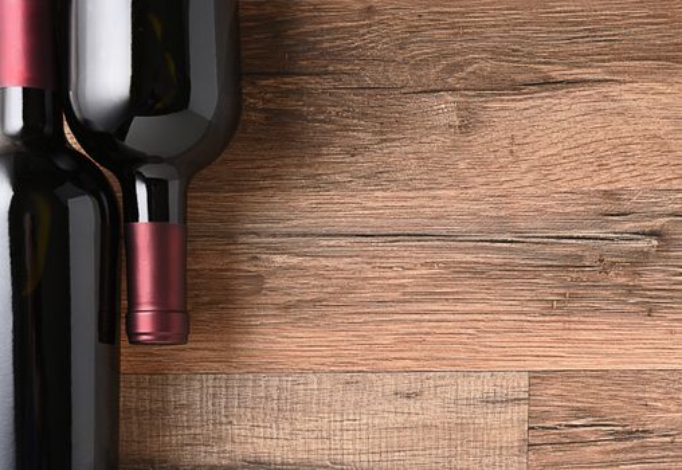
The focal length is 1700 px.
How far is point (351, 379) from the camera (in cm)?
87.8
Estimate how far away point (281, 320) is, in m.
0.876
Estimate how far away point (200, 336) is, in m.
0.874
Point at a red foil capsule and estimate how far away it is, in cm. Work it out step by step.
Pixel: (156, 284)
Endpoints: (153, 222), (159, 344)
Size in the image = sqrt((159 - 153)^2 + (344 - 222)^2) = 122 px
Actual size ≈ 5.8 cm
Distance = focal length * actual size / size in the image = 1700 * 5.8 / 122 = 80.8 cm
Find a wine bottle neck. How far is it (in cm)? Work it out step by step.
Pixel: (153, 198)
Endpoints: (124, 195), (185, 202)
Size in the image = sqrt((185 - 124)^2 + (202 - 195)^2) = 61 px
Actual size ≈ 3.0 cm
Distance = focal length * actual size / size in the image = 1700 * 3.0 / 61 = 83.6 cm
